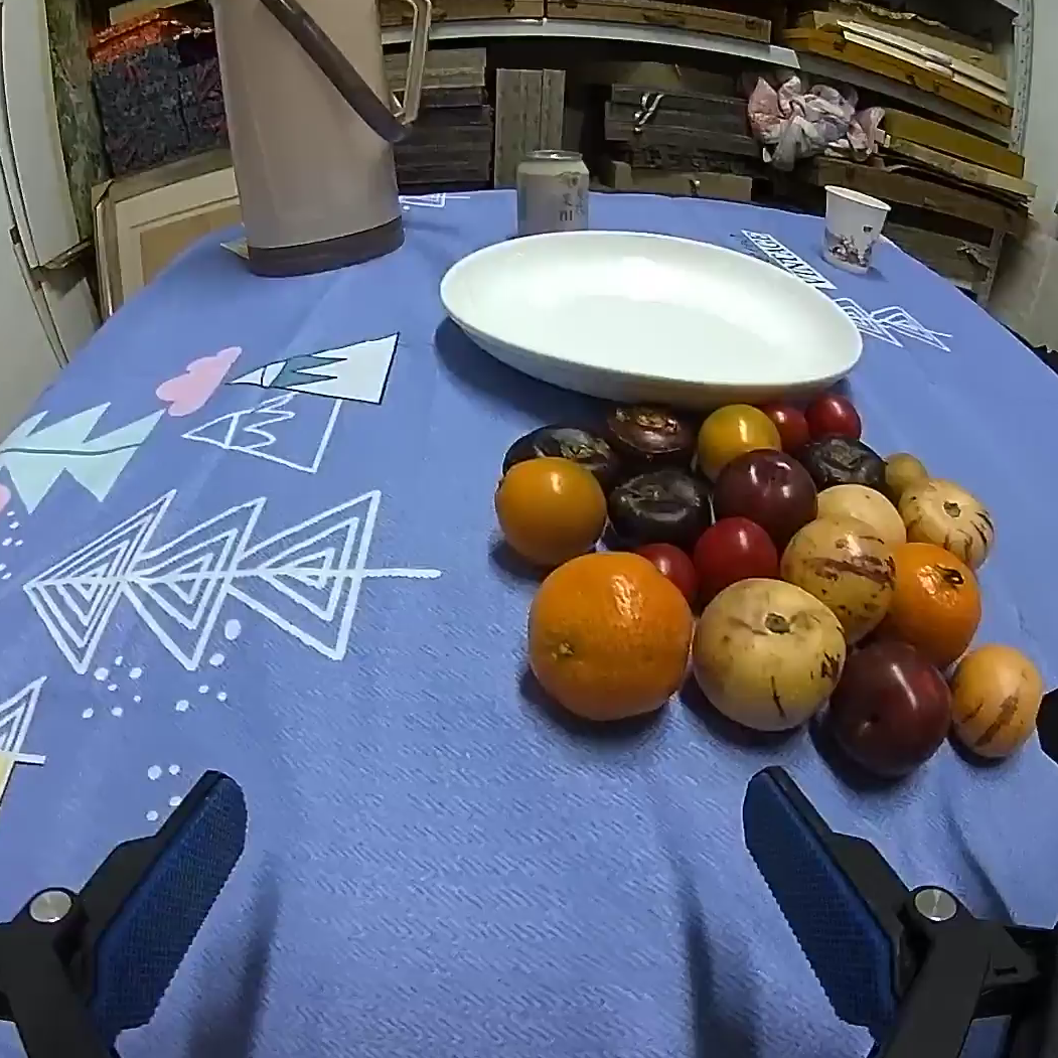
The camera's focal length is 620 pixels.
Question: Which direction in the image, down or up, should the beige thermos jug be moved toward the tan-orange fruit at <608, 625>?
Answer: down

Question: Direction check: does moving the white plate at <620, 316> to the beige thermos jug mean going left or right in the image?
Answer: left

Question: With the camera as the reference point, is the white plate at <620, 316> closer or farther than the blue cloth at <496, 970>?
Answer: farther

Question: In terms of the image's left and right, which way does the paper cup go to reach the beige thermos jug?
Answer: left

